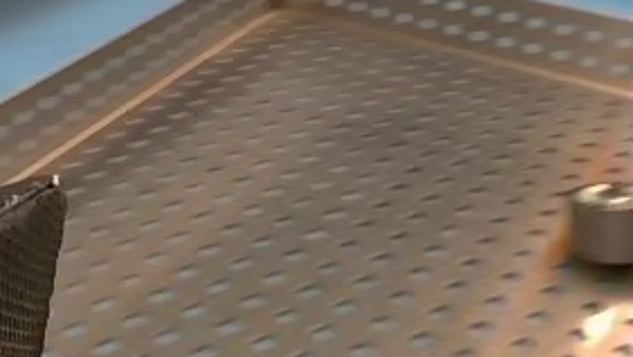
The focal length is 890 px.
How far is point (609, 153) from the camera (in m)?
0.386
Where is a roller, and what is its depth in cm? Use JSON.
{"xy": [613, 223], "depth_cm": 31.6}
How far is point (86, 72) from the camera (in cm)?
40.3
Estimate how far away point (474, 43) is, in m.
0.468
